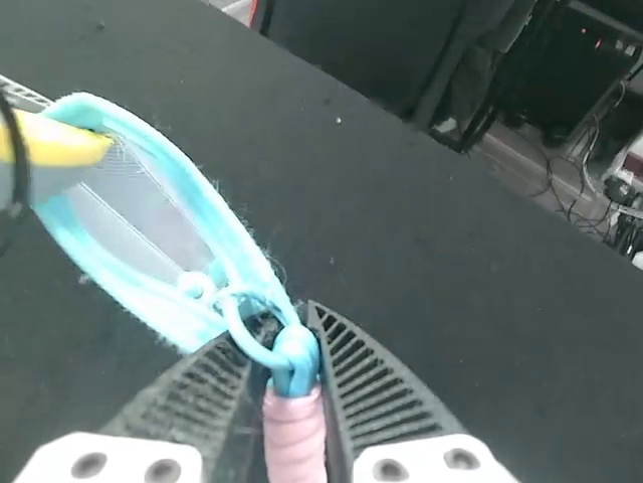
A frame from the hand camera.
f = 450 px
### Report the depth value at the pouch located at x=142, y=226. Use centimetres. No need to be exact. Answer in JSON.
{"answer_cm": 14}

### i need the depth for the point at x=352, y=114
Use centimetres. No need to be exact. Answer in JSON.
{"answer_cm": 47}

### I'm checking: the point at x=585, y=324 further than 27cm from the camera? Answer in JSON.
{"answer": true}

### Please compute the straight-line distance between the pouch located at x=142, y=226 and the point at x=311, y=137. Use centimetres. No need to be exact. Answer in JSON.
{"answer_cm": 33}

